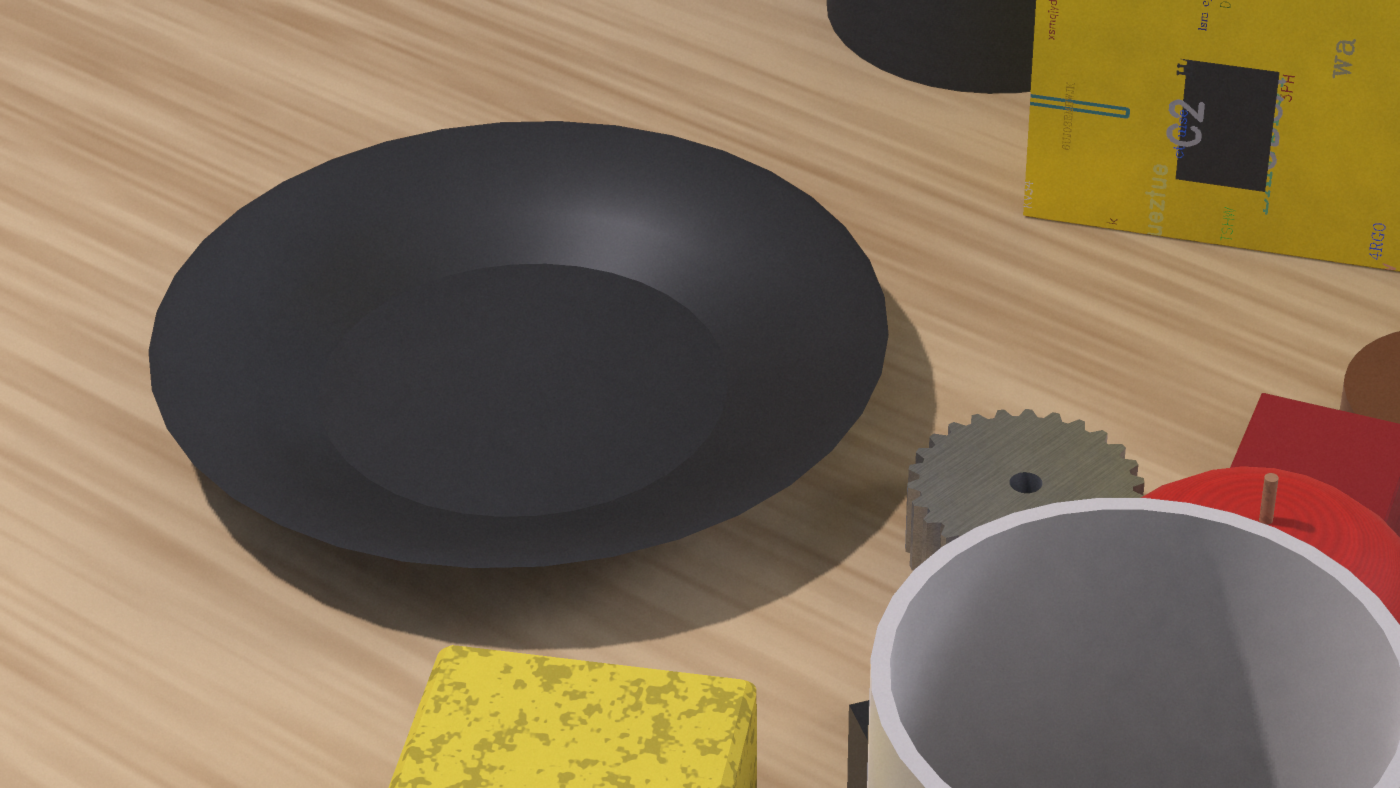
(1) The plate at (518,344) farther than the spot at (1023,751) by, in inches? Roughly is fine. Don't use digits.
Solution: seven inches
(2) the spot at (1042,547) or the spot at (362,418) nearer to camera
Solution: the spot at (1042,547)
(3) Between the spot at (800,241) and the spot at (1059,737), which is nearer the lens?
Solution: the spot at (1059,737)
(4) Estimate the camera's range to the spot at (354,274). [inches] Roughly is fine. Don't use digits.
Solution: twenty-eight inches
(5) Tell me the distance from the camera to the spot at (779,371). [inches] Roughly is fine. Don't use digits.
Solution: twenty-seven inches
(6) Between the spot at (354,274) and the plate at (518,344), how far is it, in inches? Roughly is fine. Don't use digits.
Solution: two inches
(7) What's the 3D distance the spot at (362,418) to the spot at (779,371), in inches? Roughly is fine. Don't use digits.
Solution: four inches
